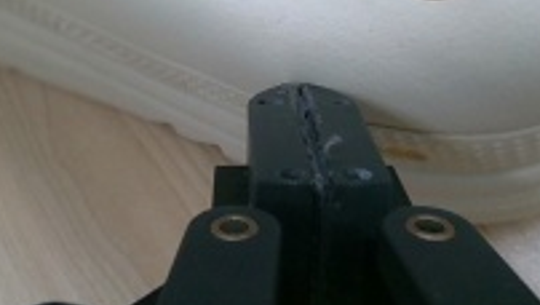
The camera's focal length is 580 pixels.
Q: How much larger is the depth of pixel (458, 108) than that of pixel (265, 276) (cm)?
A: 3.3
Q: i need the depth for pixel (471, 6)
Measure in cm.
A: 9.5
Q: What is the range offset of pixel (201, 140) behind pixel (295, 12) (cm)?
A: 5.6
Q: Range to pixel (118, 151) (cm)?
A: 16.6
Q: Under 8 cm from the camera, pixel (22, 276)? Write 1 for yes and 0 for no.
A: 0
